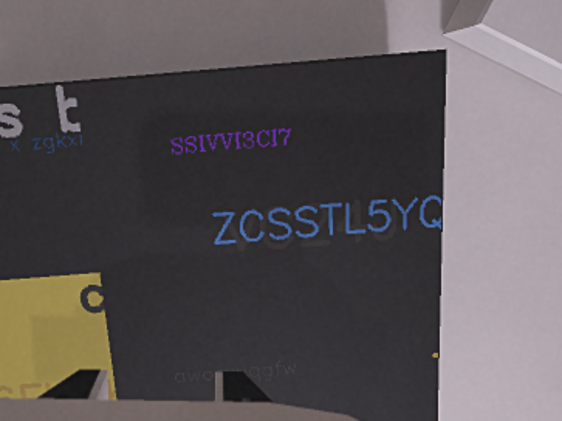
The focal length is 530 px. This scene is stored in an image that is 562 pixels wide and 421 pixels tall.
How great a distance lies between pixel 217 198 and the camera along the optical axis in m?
0.15

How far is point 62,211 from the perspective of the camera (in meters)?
0.14

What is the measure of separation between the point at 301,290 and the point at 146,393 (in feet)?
0.19

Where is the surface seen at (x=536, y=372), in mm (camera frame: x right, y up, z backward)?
(100, -64, -226)

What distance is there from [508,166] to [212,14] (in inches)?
4.66

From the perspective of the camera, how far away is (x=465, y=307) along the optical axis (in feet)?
0.71

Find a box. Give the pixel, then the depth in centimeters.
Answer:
[197, 234], 14.9 centimeters

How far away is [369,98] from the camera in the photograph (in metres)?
0.15

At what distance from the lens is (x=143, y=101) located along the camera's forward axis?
0.14 meters

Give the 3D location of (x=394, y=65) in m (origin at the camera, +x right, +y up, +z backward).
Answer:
(0.029, 0.038, -0.147)

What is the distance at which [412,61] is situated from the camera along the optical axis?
148mm

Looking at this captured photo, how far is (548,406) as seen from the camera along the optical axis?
23.0 cm

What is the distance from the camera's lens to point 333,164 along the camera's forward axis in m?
0.15

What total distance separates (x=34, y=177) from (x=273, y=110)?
6.8cm
